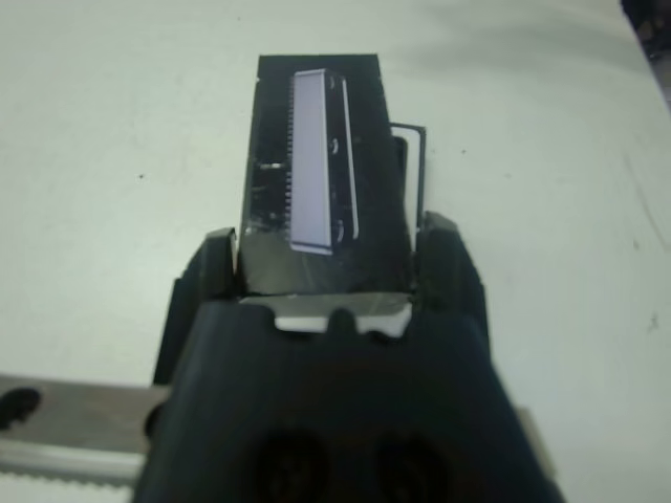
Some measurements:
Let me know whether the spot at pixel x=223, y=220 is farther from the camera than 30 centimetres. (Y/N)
N.

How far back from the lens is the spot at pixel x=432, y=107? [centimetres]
About 22.6 centimetres from the camera.

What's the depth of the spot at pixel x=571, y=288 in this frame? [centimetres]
About 16.6 centimetres from the camera.

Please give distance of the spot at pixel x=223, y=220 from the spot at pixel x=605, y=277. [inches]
About 8.6 inches.

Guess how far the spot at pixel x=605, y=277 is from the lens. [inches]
6.7 inches or so.

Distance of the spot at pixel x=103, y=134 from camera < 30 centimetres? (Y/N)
Y.

